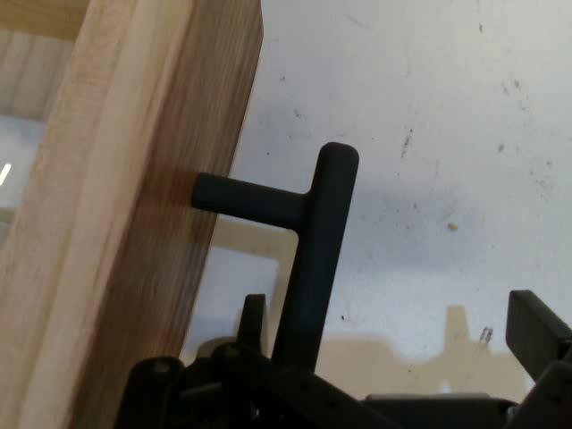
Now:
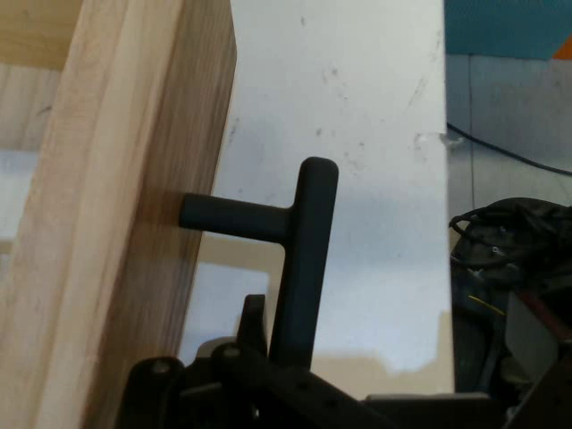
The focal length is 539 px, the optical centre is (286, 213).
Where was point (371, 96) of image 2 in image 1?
[559, 111]
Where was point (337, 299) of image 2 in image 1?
hidden
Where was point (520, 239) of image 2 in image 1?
out of view
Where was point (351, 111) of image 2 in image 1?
[538, 127]
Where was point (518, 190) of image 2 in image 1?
out of view
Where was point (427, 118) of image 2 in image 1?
out of view
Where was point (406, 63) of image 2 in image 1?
out of view
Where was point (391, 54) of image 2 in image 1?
out of view
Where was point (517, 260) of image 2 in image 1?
out of view
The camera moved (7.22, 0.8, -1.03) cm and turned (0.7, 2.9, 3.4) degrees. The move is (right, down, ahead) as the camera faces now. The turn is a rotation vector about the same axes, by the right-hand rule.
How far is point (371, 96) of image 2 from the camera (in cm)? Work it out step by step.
Same point in image 1: (559, 111)
Lens distortion: small
With the camera's turn undone = (559, 111) rotated by (-0.7, -2.9, -3.4) degrees = (519, 105)
Disparity in x = 519 - 371 = 148 px
Pixels from centre = 519 - 286 = 233 px
Depth = (focal length · move right - pixels from centre · move ahead) / disparity = (539 · 7.22 - 233 · (-1.03)) / 148 = (3891.58 - (-239.99)) / 148 = 4131.57 / 148 = 27.9 cm
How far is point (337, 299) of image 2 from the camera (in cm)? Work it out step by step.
Same point in image 1: hidden, so can't triangulate
Depth ≈ 25.5 cm
